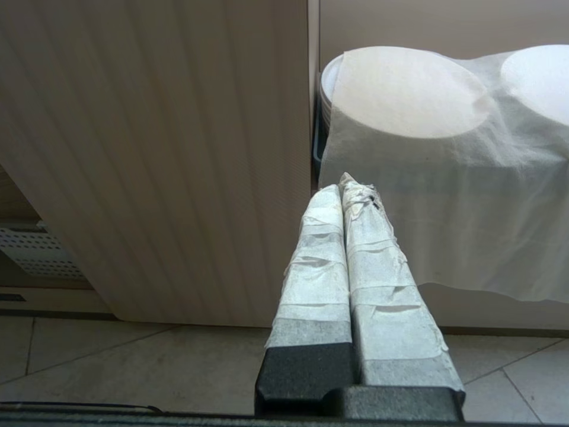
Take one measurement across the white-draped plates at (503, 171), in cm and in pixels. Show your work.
Physical size: about 38.6 cm
Edge pixels: (503, 53), (503, 293)
Apparent size = 293 - 53 = 240 px
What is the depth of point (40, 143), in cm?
45.2
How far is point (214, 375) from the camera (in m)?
0.728
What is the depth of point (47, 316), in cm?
82.1
